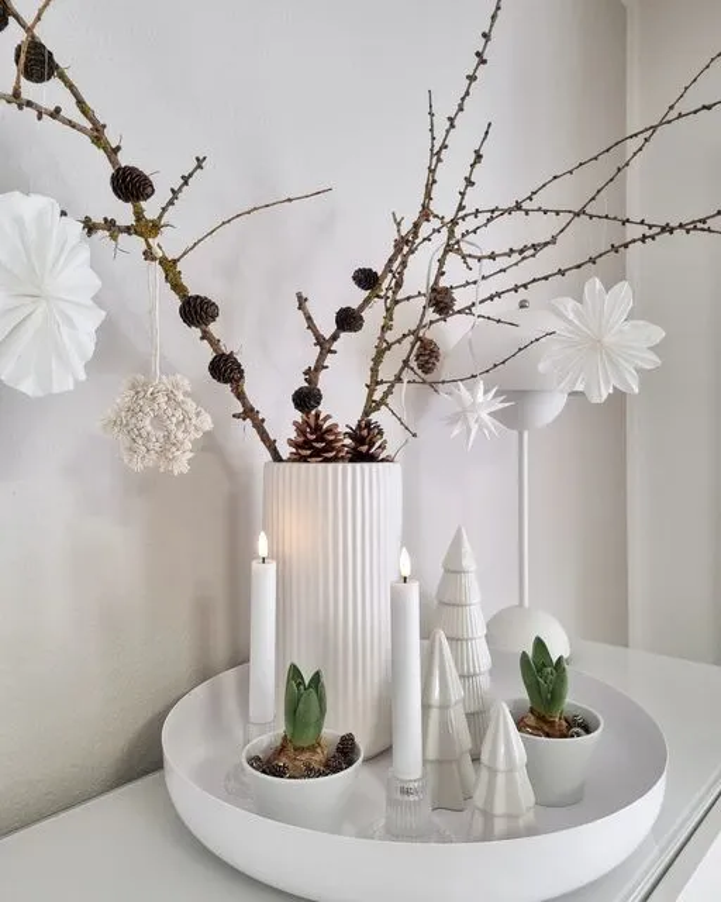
Operator: Judging by the image, how wide do you think the led candle near (407,675) is?
Robot: 18mm
Operator: Let me know whether the white ribbed vase exceeds 72mm in width. Answer yes or no.
Robot: yes
Operator: Which of the led candle near (407,675) and the ceramic christmas tree figurine near (465,633) is at the greater distance from the camera?
Robot: the ceramic christmas tree figurine
Operator: Please work out how wide the white paper star ornament near (599,343) is.
Robot: 107mm
Operator: Where along the depth axis is the hanging string near (155,317), counting from the camera?
Robot: 852mm
